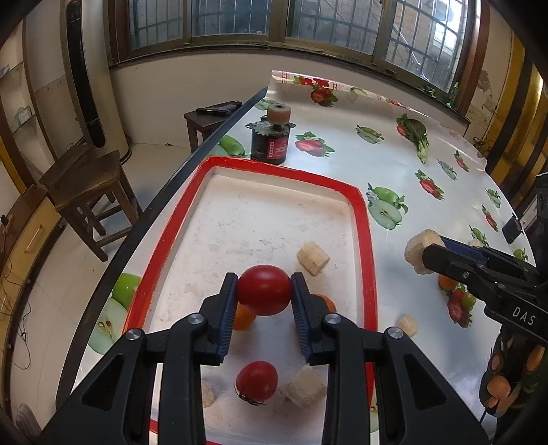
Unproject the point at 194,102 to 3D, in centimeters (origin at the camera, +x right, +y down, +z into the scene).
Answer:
(-50.8, -90.2, 131.7)

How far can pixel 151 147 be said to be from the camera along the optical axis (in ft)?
5.512

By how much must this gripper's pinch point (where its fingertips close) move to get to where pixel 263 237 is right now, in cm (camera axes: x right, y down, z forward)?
(0.0, -2.1, 9.7)

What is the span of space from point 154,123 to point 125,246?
1771 millimetres

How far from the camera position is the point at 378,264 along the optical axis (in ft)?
0.731

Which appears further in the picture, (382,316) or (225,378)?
(382,316)

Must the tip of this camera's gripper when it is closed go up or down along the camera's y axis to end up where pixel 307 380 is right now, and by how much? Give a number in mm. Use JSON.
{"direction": "down", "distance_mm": 82}

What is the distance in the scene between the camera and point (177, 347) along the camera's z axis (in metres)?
0.061

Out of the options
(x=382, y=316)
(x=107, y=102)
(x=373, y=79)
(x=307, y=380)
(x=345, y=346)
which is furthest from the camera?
(x=107, y=102)

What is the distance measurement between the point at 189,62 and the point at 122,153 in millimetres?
997

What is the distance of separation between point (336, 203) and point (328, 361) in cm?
23.2

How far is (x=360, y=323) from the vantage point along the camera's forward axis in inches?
6.77

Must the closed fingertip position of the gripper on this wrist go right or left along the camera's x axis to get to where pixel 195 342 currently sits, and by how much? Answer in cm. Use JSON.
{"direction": "left", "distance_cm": 2.6}

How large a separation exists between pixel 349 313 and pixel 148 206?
0.882 feet

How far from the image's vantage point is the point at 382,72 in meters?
0.846

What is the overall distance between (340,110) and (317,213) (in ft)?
1.332

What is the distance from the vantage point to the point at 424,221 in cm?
27.3

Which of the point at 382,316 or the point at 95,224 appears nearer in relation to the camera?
the point at 382,316

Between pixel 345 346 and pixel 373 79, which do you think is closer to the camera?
pixel 345 346

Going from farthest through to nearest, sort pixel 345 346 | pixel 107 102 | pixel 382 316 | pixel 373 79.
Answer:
pixel 107 102 → pixel 373 79 → pixel 382 316 → pixel 345 346

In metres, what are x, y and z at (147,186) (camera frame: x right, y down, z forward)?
(-0.849, -0.276, 1.359)

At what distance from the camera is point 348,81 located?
98.0 cm

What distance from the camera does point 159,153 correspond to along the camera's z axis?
1.616 meters

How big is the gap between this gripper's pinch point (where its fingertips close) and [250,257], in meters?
0.082

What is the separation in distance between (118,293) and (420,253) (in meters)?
0.264

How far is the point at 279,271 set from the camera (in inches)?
4.49

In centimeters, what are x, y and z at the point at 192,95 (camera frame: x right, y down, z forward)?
(-51.6, -94.2, 127.1)
